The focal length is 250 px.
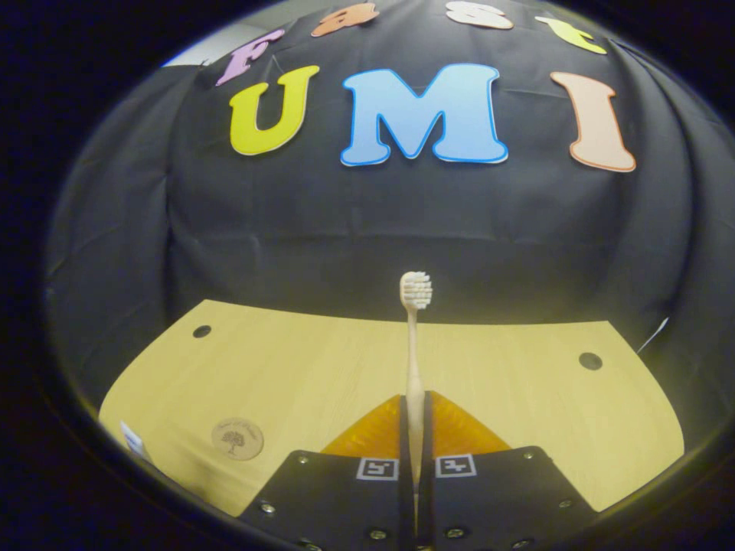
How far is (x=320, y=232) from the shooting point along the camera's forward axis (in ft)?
1.788

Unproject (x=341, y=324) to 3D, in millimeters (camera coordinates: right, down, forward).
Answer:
(-55, 110, 504)

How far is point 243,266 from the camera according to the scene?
651mm

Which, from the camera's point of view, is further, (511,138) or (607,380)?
(511,138)

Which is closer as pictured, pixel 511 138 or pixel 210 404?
pixel 210 404

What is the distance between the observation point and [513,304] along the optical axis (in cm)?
45.8

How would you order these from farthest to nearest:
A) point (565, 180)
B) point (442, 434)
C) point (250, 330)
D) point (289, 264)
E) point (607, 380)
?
point (289, 264) > point (250, 330) > point (565, 180) > point (607, 380) > point (442, 434)

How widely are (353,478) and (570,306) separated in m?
0.579

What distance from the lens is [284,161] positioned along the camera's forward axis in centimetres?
51.2

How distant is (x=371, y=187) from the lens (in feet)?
1.564

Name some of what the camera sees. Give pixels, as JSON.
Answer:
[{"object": "tube", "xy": [129, 438]}]

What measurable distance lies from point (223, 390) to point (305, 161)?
0.525 meters

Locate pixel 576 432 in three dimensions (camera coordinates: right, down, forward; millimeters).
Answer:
(264, 230, 177)

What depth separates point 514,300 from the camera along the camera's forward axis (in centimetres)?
45.4

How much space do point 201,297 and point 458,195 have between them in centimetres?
88.5

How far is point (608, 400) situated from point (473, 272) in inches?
14.91

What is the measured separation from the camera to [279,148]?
50.4 cm

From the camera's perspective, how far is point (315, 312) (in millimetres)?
625
